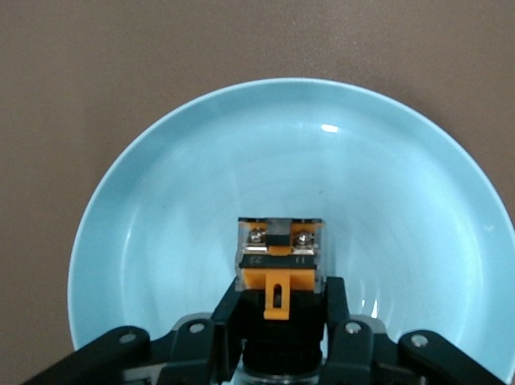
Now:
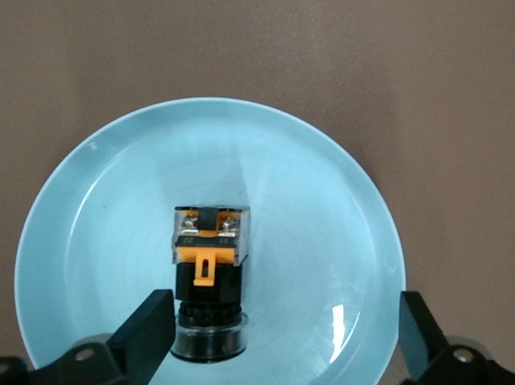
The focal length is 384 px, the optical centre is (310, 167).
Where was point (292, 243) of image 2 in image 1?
[375, 261]
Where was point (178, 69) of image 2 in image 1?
[234, 47]
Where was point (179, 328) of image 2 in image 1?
[243, 376]
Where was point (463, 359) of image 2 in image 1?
on the gripper
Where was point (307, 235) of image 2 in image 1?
[394, 251]
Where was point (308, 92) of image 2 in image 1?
[394, 72]
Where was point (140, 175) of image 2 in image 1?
[190, 177]
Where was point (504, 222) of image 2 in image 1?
out of view
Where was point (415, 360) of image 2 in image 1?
on the gripper
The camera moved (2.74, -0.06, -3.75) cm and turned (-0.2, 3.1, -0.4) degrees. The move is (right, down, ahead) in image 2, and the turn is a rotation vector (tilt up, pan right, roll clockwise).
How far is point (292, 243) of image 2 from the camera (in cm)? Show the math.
Match in image 1: (375, 261)
Lens distortion: small
Corrected for the turn = (375, 261) rotated by (0.2, -3.1, 0.4) degrees = (353, 259)
Disparity in x = 353 - 292 = 61 px
Pixels from centre = 353 - 310 = 43 px
Depth = (focal length · move right - pixels from centre · move ahead) / disparity = (384 · 2.74 - 43 · (-3.75)) / 61 = (1052.16 - (-161.25)) / 61 = 1213.41 / 61 = 19.9 cm
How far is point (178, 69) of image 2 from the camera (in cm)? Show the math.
Match in image 1: (234, 47)
Lens distortion: small
Corrected for the turn = (234, 47) rotated by (0.2, -3.1, 0.4) degrees = (213, 43)
Disparity in x = 213 - 178 = 35 px
Pixels from centre = 213 - 310 = -97 px
Depth = (focal length · move right - pixels from centre · move ahead) / disparity = (384 · 2.74 - (-97) · (-3.75)) / 35 = (1052.16 - 363.75) / 35 = 688.41 / 35 = 19.7 cm
